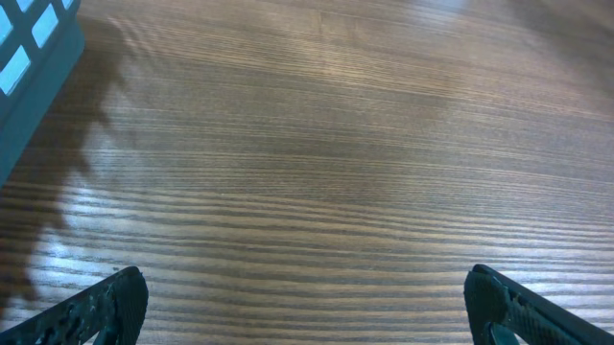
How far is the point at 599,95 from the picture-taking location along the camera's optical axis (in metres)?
0.37

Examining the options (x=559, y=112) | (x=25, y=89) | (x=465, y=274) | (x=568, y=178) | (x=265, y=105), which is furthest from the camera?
(x=559, y=112)

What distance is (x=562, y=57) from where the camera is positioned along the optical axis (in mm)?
403

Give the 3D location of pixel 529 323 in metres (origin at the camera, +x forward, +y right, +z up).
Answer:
(0.068, 0.048, -0.033)

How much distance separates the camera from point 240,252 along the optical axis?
0.626ft

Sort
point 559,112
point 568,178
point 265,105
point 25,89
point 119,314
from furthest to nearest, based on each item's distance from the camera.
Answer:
point 559,112, point 568,178, point 265,105, point 25,89, point 119,314

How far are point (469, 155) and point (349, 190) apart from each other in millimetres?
124

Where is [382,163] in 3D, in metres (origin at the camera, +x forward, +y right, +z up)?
(0.249, 0.059, 0.008)

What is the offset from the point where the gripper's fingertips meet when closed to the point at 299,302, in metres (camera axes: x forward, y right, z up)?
(0.089, -0.004, -0.043)

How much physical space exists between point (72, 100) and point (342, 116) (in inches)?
7.89

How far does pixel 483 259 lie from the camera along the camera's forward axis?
22.6 centimetres

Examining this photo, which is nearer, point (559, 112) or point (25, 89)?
point (25, 89)

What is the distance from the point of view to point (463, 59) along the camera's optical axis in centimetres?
34.8

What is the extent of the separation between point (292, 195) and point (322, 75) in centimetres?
12.7

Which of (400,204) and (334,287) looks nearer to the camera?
(334,287)

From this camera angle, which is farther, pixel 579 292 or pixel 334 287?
pixel 579 292

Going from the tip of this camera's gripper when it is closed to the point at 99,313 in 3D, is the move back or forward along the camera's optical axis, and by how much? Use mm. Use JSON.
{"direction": "back", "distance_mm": 22}

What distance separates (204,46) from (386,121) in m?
0.17

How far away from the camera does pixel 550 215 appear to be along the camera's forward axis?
10.28 inches

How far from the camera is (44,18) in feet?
0.60

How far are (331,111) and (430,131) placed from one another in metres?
0.09

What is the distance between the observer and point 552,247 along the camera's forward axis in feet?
0.80

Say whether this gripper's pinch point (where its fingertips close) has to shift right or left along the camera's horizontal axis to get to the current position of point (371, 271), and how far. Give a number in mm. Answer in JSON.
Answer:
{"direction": "right", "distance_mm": 42}

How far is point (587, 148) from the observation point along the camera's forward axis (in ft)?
1.04

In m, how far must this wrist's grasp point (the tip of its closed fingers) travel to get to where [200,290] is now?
0.11

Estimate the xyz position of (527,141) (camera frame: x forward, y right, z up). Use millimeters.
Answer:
(303, 215, 31)

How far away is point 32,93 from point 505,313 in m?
0.26
